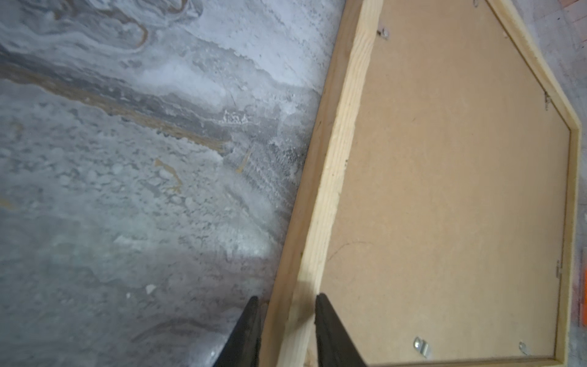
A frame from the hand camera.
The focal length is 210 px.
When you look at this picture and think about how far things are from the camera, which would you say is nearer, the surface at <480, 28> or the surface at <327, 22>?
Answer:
the surface at <327, 22>
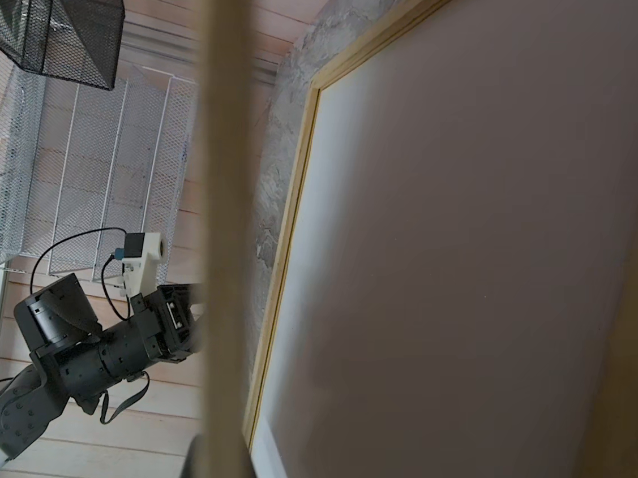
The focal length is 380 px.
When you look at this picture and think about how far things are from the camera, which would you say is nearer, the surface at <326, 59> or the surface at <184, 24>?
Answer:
the surface at <326, 59>
